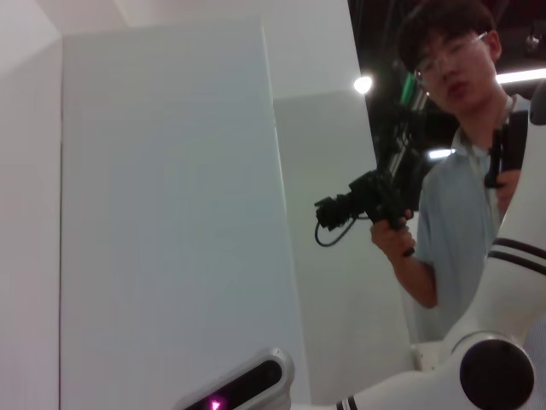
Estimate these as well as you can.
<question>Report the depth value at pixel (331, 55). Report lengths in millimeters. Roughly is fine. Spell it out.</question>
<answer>two thousand two hundred fifty millimetres</answer>
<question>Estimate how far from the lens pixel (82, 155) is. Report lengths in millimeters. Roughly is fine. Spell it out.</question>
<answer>nine hundred fifty-four millimetres</answer>
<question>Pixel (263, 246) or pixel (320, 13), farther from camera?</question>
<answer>pixel (320, 13)</answer>
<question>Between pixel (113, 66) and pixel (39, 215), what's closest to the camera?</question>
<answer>pixel (39, 215)</answer>
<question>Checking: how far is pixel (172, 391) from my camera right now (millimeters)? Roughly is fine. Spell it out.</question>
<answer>eight hundred thirty-five millimetres</answer>
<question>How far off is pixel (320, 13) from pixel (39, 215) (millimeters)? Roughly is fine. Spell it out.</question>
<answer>one thousand eight hundred twenty-one millimetres</answer>
